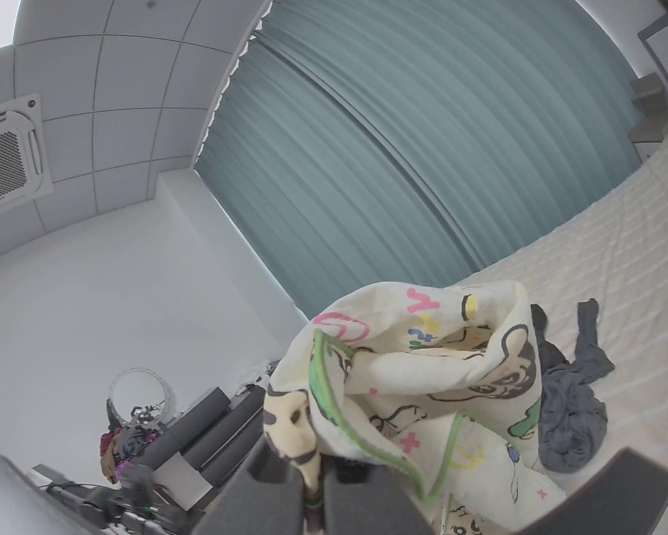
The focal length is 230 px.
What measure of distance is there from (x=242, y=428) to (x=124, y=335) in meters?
1.255

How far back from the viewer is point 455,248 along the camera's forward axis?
138.9cm

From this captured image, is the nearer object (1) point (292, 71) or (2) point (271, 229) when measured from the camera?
(1) point (292, 71)

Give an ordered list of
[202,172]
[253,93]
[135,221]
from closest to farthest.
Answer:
[253,93] → [135,221] → [202,172]

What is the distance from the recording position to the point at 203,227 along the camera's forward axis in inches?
79.77

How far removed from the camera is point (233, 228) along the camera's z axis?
2266mm

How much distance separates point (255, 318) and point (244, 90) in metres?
2.081

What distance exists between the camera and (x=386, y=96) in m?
1.207

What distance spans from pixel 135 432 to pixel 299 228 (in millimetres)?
2035

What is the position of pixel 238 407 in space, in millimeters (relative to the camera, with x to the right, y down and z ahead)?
(-710, 1073, 1450)

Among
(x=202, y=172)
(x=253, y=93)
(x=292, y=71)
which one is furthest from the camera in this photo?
(x=202, y=172)

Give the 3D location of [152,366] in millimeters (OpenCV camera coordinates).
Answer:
(-1474, 813, 1399)

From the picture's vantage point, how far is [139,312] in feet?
5.033

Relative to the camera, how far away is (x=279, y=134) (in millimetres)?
1643

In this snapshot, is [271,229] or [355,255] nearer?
[355,255]

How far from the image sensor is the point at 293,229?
196.2 centimetres

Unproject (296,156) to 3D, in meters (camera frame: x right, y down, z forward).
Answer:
(-0.279, -0.876, 1.663)

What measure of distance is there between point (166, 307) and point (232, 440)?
1.301m

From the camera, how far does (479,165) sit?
1.142m

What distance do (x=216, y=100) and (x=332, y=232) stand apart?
5.799ft

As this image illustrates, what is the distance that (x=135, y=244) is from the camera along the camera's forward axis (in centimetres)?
177.9

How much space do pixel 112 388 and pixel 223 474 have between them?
3.520ft

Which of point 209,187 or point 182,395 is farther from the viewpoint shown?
point 209,187
